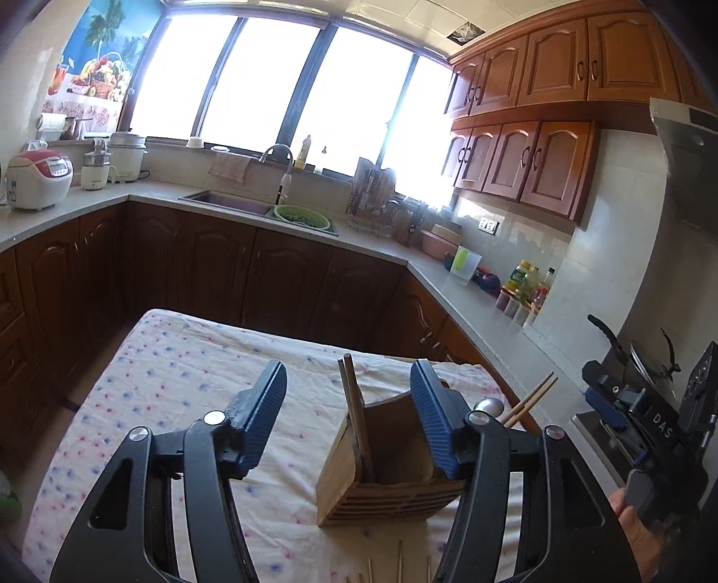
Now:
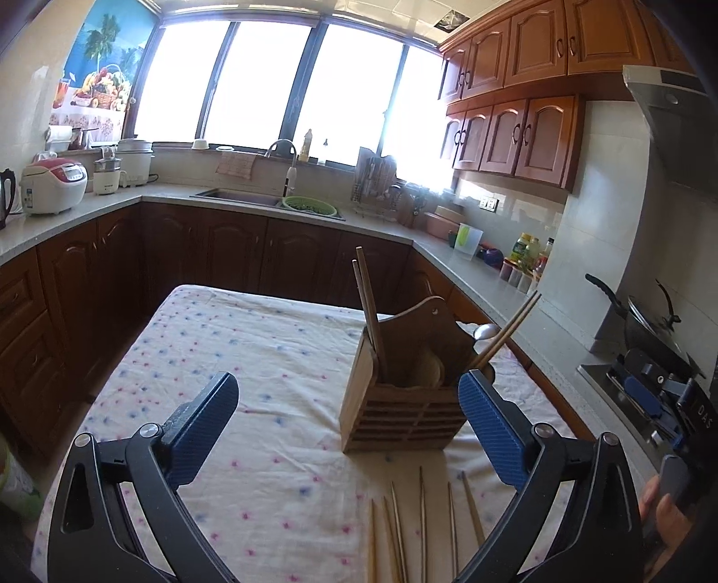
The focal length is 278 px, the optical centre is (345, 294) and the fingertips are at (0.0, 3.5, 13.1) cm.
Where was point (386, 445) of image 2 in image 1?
[365, 521]
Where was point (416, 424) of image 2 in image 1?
[399, 508]
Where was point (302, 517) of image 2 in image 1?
out of view
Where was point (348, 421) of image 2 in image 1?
[326, 501]
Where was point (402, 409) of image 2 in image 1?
[386, 500]
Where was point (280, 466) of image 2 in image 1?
[250, 540]
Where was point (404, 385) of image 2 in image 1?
[389, 480]
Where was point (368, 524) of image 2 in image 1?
out of view
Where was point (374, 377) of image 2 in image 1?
[356, 481]
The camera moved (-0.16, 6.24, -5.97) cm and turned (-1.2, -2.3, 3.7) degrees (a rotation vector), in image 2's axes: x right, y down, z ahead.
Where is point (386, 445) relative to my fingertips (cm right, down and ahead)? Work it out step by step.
In image 1: (365, 521)
Lens distortion: too large to triangulate
Depth by eye ~ 28.9 cm
Right of the camera ~ 4.8 cm
Down from the camera ~ 17.7 cm
From the fingertips = (right, down, depth) - fingertips = (4.8, 17.7, 28.9) - (0.0, 3.5, 13.1) = (4.8, 14.2, 15.8) cm
Between the fingers? no
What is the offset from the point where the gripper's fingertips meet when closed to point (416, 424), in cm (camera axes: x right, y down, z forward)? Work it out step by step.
In image 1: (399, 508)
Lens distortion: too large to triangulate
Depth by eye ~ 27.4 cm
Right of the camera ~ 7.7 cm
Down from the camera ~ 14.2 cm
From the fingertips = (right, down, depth) - fingertips = (7.7, 14.2, 27.4) - (0.0, 3.5, 13.1) = (7.7, 10.7, 14.3) cm
Between the fingers? no
